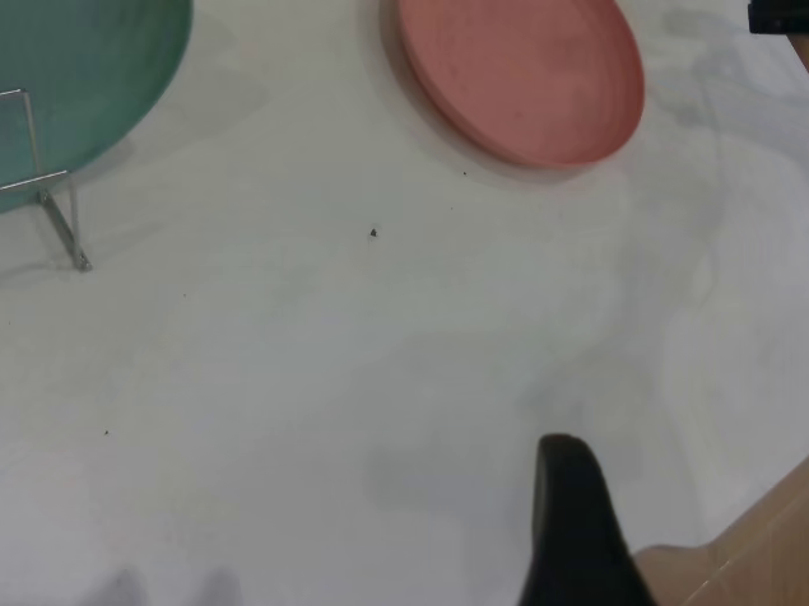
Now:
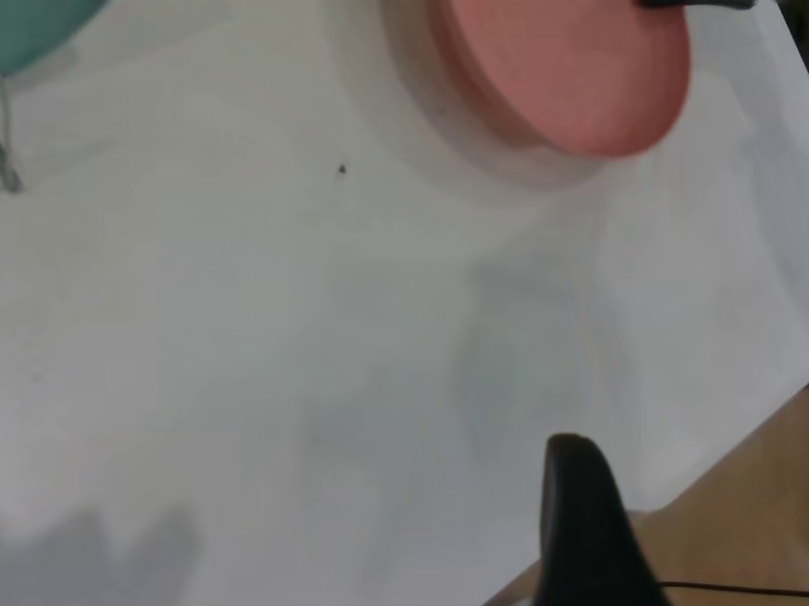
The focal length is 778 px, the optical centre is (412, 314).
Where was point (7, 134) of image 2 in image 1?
[74, 220]
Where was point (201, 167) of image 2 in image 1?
[237, 241]
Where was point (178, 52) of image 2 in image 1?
[217, 147]
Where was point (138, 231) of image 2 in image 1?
[184, 297]
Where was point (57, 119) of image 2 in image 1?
[117, 207]
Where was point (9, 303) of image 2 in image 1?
[79, 361]
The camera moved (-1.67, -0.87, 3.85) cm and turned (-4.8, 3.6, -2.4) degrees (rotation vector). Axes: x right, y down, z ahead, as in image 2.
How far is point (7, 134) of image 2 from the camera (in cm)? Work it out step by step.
Same point in image 1: (74, 220)
Lens distortion: small
Without the rotation = (74, 220) rotated by (4.8, -3.6, 2.4) degrees = (14, 133)
Disparity in x = 14 - 7 = 7 px, too small to triangulate
Depth: about 25.1 cm
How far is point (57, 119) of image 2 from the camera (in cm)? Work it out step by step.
Same point in image 1: (117, 207)
Lens distortion: small
Without the rotation = (117, 207) rotated by (4.8, -3.6, 2.4) degrees = (61, 122)
Disparity in x = 61 - 57 = 4 px, too small to triangulate
Depth: about 25.8 cm
